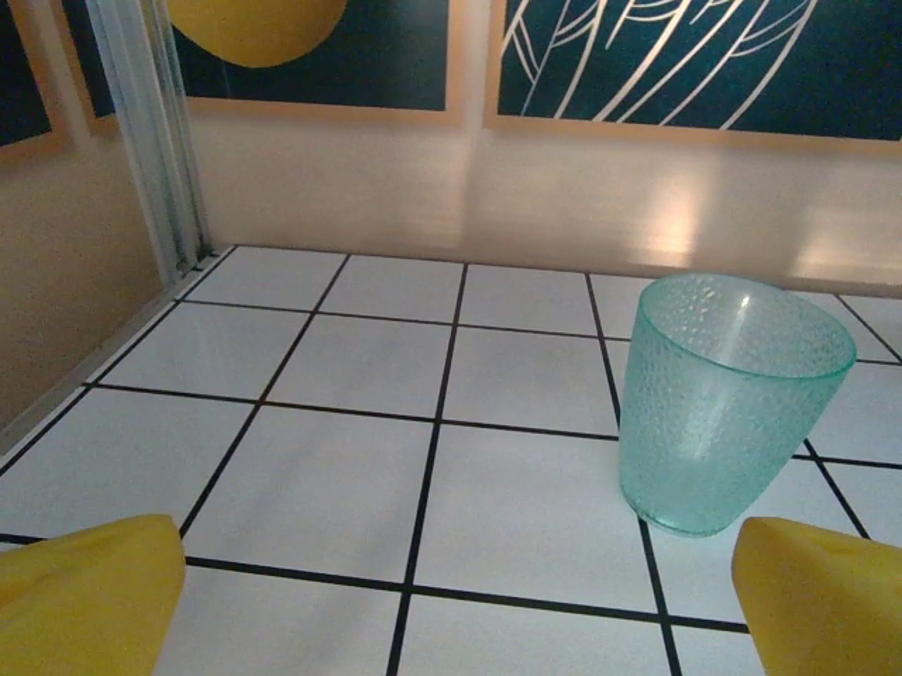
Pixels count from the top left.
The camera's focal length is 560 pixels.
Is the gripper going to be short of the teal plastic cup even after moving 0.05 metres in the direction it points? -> yep
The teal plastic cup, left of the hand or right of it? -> right
